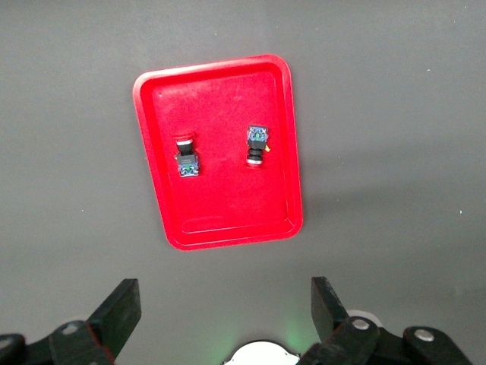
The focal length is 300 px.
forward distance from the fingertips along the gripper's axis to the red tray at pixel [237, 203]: 412 mm
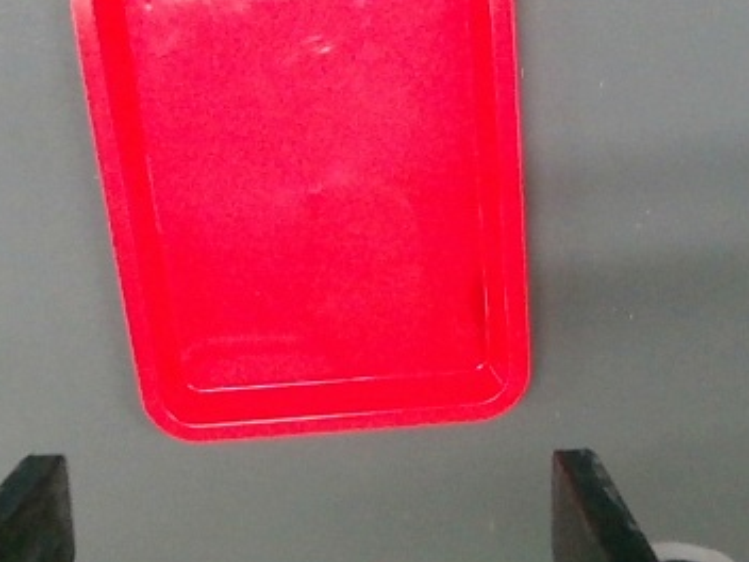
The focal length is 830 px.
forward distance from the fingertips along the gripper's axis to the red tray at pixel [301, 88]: 376 mm
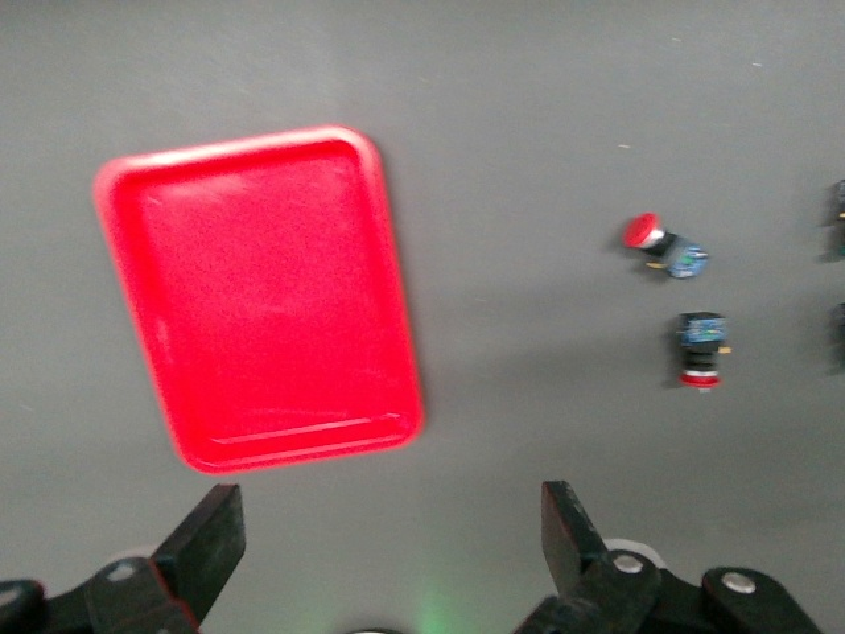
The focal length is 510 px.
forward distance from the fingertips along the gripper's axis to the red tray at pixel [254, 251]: 362 mm
